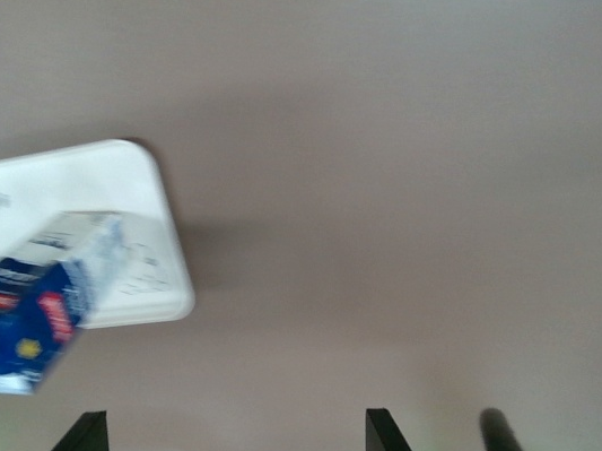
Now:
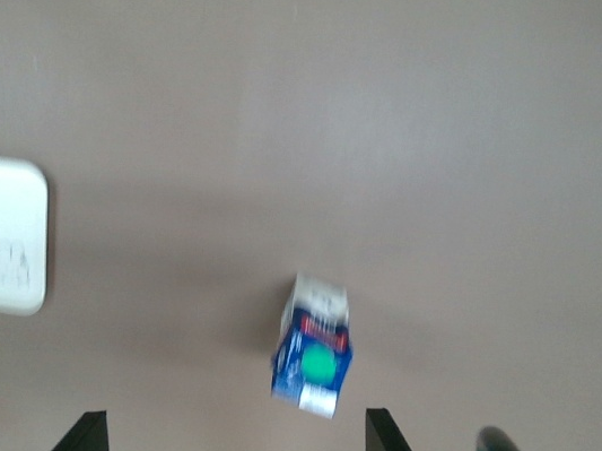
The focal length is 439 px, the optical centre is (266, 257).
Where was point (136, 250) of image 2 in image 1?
[289, 207]
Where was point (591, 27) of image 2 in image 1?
out of view
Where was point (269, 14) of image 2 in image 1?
out of view
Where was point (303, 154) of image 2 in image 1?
out of view
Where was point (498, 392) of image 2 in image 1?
out of view
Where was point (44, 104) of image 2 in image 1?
[109, 43]
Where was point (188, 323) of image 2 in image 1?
[380, 282]
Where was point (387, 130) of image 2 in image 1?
out of view
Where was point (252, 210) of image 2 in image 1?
[447, 100]
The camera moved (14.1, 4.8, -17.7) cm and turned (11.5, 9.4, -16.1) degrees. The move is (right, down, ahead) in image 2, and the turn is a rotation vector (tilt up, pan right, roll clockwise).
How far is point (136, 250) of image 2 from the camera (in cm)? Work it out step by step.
Same point in image 1: (289, 207)
Lens distortion: small
Corrected for the turn = (289, 207) rotated by (-11.5, -9.4, 16.1) degrees = (218, 293)
Parallax in x = 218 - 136 = 82 px
Pixels from centre = 218 - 266 = -48 px
Depth = (focal length * move right - pixels from centre * move ahead) / parallax = (439 * 14.1 - (-48) * (-17.7)) / 82 = (6189.9 - 849.6) / 82 = 5340.3 / 82 = 65.1 cm
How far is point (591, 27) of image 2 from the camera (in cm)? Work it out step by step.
Same point in image 1: out of view, so can't triangulate
Depth ~ 54.2 cm
